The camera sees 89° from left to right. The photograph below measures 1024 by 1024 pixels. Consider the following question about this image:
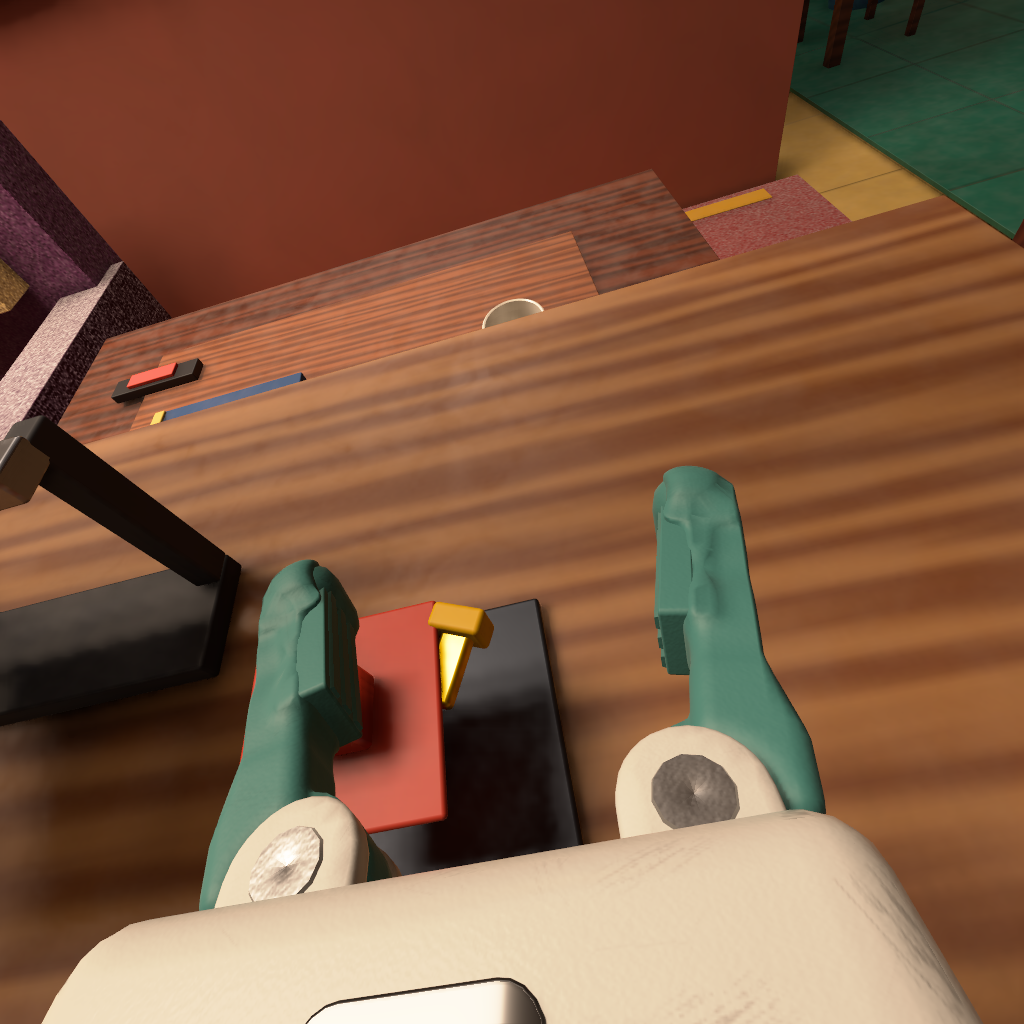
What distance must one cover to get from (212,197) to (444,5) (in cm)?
88.9

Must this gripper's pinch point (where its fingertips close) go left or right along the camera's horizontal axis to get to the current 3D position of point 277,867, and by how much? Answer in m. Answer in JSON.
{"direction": "left", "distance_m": 0.025}

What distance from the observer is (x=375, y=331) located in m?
0.979

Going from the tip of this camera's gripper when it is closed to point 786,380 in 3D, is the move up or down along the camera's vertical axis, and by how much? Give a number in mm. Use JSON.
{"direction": "up", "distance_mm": 86}

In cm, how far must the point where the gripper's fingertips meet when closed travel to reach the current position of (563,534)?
15.8

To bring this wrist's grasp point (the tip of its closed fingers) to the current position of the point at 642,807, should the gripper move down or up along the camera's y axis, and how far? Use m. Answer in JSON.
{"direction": "down", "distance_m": 0.024}

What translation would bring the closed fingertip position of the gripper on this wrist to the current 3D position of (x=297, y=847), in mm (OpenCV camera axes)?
(-23, 33, -57)

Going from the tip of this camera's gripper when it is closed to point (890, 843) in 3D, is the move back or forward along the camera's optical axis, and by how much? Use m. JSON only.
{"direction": "forward", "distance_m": 0.054}

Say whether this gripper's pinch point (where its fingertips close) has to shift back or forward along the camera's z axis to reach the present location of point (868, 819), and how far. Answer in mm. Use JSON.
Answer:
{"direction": "forward", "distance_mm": 59}

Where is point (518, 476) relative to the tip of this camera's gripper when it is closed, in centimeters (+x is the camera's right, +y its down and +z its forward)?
(0.8, -3.0, 18.6)

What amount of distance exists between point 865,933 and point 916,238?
45.0cm

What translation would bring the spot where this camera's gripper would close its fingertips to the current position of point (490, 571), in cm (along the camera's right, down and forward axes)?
(-0.8, 2.2, 15.2)

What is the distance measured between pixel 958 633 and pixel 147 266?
2.313 meters

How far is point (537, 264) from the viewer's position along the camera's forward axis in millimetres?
983

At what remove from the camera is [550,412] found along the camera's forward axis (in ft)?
1.091

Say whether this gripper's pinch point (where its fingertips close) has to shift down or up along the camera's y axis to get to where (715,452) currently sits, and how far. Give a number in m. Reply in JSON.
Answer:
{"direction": "up", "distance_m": 0.042}

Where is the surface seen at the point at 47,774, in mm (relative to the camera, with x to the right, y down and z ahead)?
(-238, 134, 266)

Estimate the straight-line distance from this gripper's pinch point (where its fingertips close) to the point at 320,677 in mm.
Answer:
48

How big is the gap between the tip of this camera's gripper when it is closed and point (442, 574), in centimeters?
16.4

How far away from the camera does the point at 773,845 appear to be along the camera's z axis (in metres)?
0.040
